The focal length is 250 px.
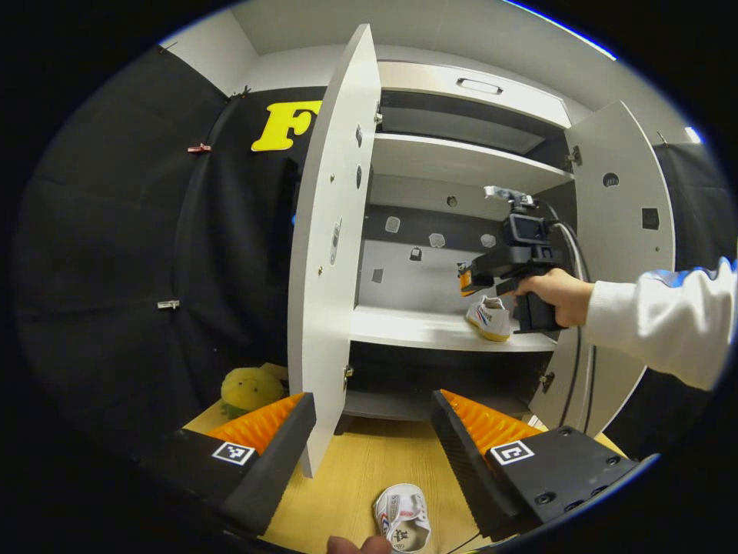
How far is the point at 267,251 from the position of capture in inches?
32.21

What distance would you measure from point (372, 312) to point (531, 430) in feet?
1.85

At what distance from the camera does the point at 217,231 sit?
80.5 cm

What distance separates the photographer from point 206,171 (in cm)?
78.0

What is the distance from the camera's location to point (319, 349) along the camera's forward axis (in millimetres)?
246

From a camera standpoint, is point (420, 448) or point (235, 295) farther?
point (235, 295)

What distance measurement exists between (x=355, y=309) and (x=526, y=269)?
45.9 cm

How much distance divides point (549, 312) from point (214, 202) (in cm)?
107.0

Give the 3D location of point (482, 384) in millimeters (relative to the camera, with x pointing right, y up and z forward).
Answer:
(308, -332, 560)

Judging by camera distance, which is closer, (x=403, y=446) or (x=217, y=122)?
(x=403, y=446)

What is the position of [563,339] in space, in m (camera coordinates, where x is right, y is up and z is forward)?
(0.417, -0.152, 0.388)

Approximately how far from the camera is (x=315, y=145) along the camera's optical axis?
0.556 ft

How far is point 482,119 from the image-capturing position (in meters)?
0.47

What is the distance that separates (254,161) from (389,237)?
2.179ft

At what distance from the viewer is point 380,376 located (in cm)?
59.9

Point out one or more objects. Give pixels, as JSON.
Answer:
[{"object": "desk", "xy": [350, 485]}]

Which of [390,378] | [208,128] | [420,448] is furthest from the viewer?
[208,128]

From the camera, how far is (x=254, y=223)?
82.1 centimetres
